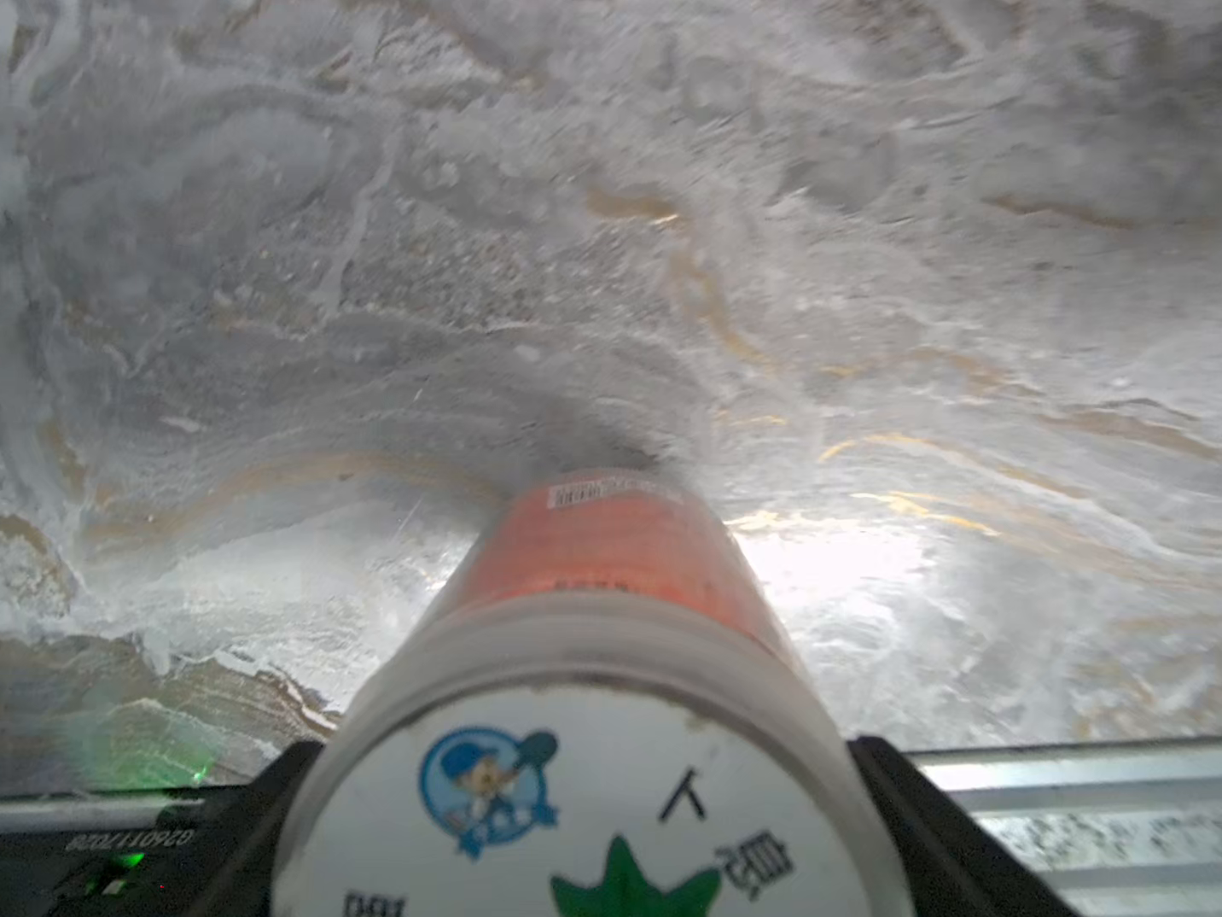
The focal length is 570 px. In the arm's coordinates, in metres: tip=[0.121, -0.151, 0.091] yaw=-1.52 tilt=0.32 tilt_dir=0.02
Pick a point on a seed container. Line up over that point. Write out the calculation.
Seed container: pixel (579, 857)
Going straight down, the gripper lands at: (589, 775)
Error right in the image ≈ -0.001 m
Error up in the image ≈ 0.015 m (as if seen from straight overhead; perspective puts the point's pixel below the landing spot)
Image right, in the arm's axes = (cos(yaw), sin(yaw)) = (cos(-1.52), sin(-1.52)) = (0.051, -0.999)
Image up, in the arm's axes = (-sin(yaw), cos(yaw)) = (0.999, 0.051)
Move = error right × image right + error up × image up = -0.001 × (0.051, -0.999) + 0.015 × (0.999, 0.051) = (0.015, 0.002) m
New position = tip + move = (0.121, -0.151) + (0.015, 0.002) = (0.136, -0.149) m
Distance to move = √(0.015² + 0.002²) = 0.015 m
Lined up before moving (within 0.02 m)? 0.015 < 0.02, so yes
